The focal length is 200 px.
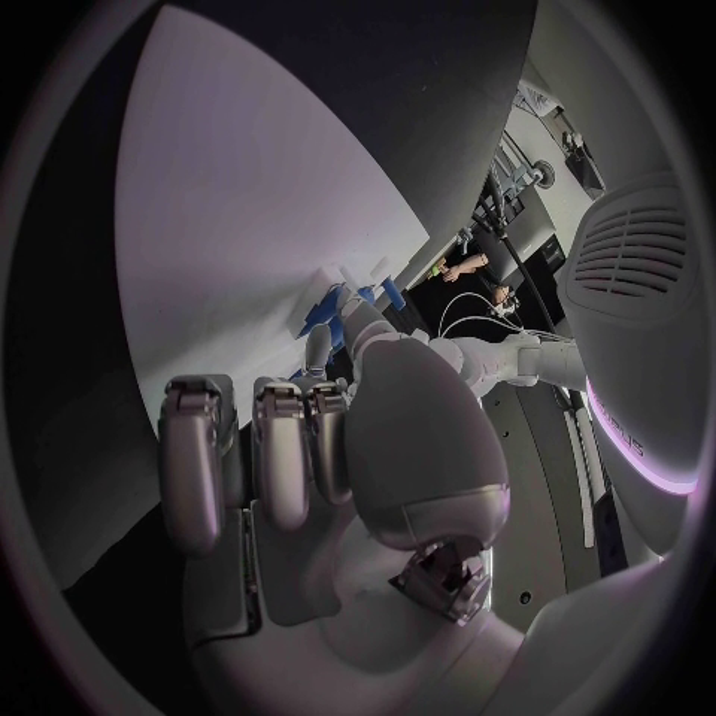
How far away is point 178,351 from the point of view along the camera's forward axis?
0.243 ft

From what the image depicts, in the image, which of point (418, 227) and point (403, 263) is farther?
point (403, 263)

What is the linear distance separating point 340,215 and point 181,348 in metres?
0.099

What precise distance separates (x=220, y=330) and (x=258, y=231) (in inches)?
2.01

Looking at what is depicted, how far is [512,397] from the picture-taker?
1802mm

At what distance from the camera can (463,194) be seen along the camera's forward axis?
263 mm

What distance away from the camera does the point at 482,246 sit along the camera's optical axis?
3.815ft

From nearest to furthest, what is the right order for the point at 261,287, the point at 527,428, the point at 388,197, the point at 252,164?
the point at 252,164
the point at 261,287
the point at 388,197
the point at 527,428

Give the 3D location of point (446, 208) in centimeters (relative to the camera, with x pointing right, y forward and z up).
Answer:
(14.6, 25.9, 18.7)

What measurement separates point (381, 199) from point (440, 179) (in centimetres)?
10.3

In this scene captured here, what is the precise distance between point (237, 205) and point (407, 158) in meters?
0.107

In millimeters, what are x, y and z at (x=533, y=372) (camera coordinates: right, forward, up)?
(502, 425, -33)

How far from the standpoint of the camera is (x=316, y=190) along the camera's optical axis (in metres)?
0.073

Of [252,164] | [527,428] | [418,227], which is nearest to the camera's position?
[252,164]

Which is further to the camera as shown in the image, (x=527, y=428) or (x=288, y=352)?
(x=527, y=428)

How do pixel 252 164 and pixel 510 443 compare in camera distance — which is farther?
pixel 510 443

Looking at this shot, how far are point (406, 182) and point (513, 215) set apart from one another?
1.546m

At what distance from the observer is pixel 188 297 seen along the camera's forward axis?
2.38 inches

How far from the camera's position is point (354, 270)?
0.167m

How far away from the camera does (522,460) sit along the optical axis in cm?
139.5

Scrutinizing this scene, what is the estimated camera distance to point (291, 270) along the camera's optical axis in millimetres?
108

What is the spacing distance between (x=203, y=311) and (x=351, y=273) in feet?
0.381

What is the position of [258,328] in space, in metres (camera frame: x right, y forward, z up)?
(-0.065, 0.129, 0.016)
